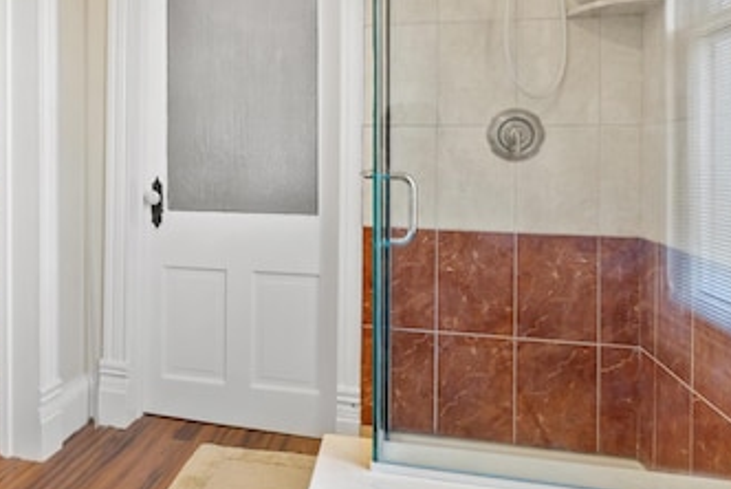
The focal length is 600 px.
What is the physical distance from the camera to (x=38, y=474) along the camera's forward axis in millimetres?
1935

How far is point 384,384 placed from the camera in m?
1.32

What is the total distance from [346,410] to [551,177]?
109 centimetres

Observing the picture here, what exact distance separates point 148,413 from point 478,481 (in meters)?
1.75

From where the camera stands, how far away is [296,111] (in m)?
2.29

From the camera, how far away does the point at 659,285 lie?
2.01 metres

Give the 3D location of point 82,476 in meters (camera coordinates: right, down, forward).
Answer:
(-0.96, 0.78, 1.96)

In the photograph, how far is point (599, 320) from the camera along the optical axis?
2.10m

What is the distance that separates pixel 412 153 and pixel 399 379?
763 mm

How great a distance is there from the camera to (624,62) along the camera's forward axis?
1.98 m

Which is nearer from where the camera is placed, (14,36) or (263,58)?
(14,36)

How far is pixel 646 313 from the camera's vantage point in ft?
6.75

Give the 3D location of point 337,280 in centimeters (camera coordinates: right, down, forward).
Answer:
(-12, 13, 229)

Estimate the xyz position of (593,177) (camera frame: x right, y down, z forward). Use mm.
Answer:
(687, -225, 2038)

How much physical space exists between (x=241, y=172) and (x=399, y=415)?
1274mm

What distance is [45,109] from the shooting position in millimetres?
1914

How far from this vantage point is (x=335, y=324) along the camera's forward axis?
2.36 metres

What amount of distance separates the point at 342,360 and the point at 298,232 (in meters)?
0.50

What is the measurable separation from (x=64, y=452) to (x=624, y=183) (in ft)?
6.91
